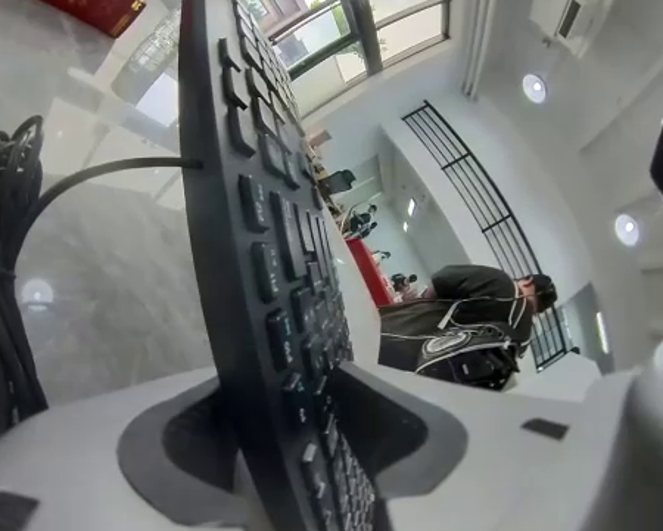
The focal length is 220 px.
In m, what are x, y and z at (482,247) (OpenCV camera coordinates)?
(2.868, -0.317, 3.938)

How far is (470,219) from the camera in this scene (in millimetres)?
4028

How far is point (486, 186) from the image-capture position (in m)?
4.113

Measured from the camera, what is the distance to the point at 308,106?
3639mm

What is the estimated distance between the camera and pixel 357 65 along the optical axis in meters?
3.253

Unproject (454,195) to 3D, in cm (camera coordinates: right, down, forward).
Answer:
(245.5, -133.7, 412.3)

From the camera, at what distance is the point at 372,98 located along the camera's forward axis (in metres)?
3.723

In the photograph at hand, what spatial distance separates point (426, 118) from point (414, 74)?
1.112 metres

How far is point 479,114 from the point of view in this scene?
4.178 metres

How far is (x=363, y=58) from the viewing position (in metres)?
3.130

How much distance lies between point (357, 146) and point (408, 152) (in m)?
1.230

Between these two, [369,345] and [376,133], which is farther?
[376,133]

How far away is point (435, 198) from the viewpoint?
13.751 ft

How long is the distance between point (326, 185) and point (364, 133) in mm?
1958

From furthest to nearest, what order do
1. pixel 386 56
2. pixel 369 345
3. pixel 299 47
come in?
pixel 386 56, pixel 299 47, pixel 369 345

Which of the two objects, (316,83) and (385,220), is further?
(385,220)

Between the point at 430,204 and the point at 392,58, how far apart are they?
3.022 metres
